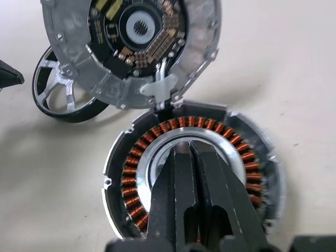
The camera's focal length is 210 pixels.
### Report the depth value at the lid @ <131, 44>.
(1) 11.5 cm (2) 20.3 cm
(1)

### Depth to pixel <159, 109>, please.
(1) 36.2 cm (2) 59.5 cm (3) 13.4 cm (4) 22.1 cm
(3)

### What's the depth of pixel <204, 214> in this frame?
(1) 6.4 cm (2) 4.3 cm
(1)

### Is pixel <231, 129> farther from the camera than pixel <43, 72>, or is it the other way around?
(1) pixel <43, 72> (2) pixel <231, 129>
(1)

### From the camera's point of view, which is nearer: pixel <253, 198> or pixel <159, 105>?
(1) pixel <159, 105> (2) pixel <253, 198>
(2)

